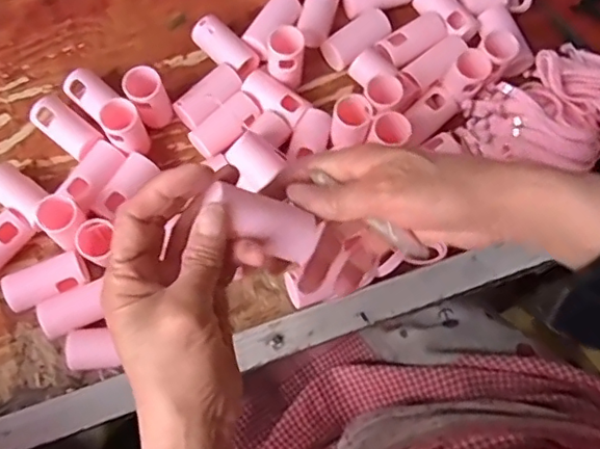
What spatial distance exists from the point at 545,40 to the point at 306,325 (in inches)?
14.28

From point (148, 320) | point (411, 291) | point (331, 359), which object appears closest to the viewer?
point (148, 320)

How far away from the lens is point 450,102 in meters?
0.519

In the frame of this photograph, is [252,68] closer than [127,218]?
No

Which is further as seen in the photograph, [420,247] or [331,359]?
[331,359]

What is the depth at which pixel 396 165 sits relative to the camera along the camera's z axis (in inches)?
12.35

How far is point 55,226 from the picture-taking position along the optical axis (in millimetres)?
439

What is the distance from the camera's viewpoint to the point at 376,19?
0.547 metres

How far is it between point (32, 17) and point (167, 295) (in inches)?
16.65

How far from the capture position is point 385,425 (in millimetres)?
460

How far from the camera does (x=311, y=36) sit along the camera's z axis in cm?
54.6

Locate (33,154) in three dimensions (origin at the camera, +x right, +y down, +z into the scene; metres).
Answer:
(-0.243, -0.064, 0.522)

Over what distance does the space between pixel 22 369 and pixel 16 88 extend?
10.24 inches

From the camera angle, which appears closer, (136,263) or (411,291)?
(136,263)

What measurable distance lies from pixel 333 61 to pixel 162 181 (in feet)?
1.017

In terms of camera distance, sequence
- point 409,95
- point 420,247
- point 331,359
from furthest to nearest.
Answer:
1. point 331,359
2. point 409,95
3. point 420,247

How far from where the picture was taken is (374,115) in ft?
1.588

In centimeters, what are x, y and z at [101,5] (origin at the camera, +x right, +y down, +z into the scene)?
(-19.8, -21.8, 57.0)

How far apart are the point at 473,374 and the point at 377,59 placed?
0.288 meters

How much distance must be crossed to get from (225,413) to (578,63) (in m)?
0.447

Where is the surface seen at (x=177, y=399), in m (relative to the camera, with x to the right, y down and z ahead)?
(-0.057, 0.081, 0.270)

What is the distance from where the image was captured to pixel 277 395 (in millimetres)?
567

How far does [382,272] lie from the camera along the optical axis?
1.570 ft
